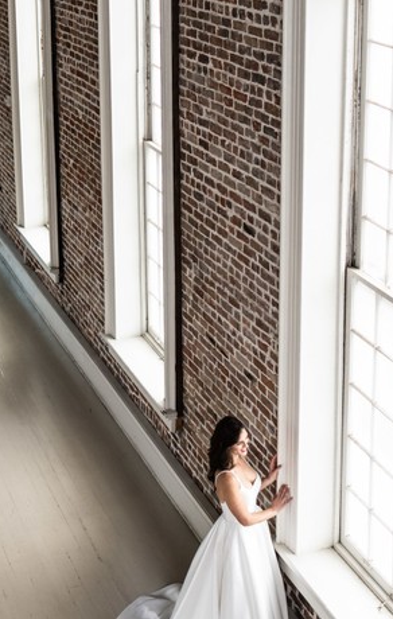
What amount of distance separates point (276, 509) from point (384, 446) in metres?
0.62

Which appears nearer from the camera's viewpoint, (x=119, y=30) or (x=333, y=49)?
(x=333, y=49)

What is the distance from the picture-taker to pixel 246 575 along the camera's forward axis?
18.1ft

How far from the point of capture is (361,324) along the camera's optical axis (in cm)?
531

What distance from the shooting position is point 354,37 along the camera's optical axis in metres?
4.98

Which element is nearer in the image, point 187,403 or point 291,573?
point 291,573

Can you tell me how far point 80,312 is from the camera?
963cm

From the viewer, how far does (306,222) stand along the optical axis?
17.1 ft

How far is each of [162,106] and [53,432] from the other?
110 inches

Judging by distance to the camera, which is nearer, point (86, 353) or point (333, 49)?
point (333, 49)

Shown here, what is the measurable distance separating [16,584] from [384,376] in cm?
280

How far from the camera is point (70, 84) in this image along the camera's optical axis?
9.03m

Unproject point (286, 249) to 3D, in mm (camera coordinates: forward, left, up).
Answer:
(5424, -406, 274)

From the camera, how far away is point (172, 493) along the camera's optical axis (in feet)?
24.9

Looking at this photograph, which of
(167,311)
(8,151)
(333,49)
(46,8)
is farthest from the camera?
(8,151)

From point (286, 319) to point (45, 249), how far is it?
570 cm

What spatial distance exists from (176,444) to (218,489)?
6.92ft

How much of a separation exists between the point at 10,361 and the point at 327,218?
201 inches

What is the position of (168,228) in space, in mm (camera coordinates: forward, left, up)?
(7029, 163, 482)

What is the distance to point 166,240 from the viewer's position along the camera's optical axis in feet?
23.3

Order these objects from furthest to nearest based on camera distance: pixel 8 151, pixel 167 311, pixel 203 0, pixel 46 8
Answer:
pixel 8 151 > pixel 46 8 > pixel 167 311 > pixel 203 0

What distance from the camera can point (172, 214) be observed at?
696cm

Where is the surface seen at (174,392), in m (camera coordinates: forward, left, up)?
(7.36, 0.14, -0.51)
